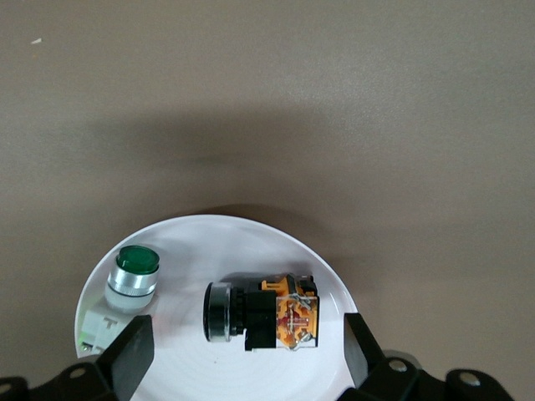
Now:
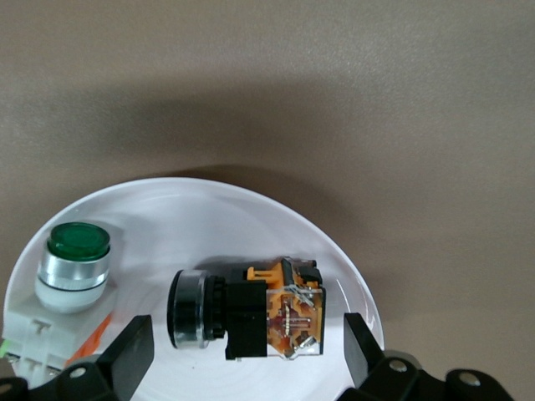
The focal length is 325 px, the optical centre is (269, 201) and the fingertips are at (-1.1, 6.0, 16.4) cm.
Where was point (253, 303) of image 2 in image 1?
[266, 307]
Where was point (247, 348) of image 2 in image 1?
[261, 341]
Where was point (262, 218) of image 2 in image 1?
[272, 244]
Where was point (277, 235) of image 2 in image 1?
[283, 256]
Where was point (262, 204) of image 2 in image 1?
[272, 233]
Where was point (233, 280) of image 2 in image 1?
[251, 290]
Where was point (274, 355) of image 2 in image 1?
[281, 347]
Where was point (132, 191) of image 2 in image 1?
[175, 224]
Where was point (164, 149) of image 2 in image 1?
[198, 193]
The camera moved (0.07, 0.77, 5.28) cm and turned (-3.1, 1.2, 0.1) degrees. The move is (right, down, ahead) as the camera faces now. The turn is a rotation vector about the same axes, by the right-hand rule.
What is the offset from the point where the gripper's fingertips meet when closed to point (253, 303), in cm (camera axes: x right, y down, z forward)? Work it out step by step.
In image 1: (266, 307)
Lens distortion: small
Without the rotation = (266, 307) rotated by (3.1, -1.2, -0.1) degrees = (259, 288)
Parallax in y = 288 - 303 = -15 px
Pixels from centre = 288 - 201 = 87 px
Depth = (focal length × move down - pixels from centre × move ahead) / parallax = (325 × 0.77 - 87 × 5.28) / (-15) = (250.25 - 459.36) / (-15) = -209.11 / (-15) = 13.9 cm
Right of the camera = (x - centre x) × depth / focal length = (253 - 269) × 13.9 / 325 = -0.7 cm
Down from the camera = (y - centre y) × depth / focal length = (303 - 201) × 13.9 / 325 = 4.4 cm
Offset = (right, down, depth) - fingertips = (-0.7, 4.4, 13.9) - (-1.1, 6.0, 16.4) = (0.4, -1.6, -2.5) cm
Would the fingertips close on that exact spot? no
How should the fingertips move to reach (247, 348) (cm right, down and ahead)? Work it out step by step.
In image 1: (261, 341)
Lens distortion: small
Without the rotation = (261, 341) rotated by (3.1, -1.2, -0.1) degrees = (255, 321)
Parallax in y = 321 - 348 = -27 px
Pixels from centre = 321 - 201 = 120 px
Depth = (focal length × move down - pixels from centre × move ahead) / parallax = (325 × 0.77 - 120 × 5.28) / (-27) = (250.25 - 633.6) / (-27) = -383.35 / (-27) = 14.2 cm
Right of the camera = (x - centre x) × depth / focal length = (247 - 269) × 14.2 / 325 = -1.0 cm
Down from the camera = (y - centre y) × depth / focal length = (348 - 201) × 14.2 / 325 = 6.4 cm
Offset = (right, down, depth) - fingertips = (-1.0, 6.4, 14.2) - (-1.1, 6.0, 16.4) = (0.1, 0.4, -2.2) cm
Would the fingertips close on that exact spot? yes
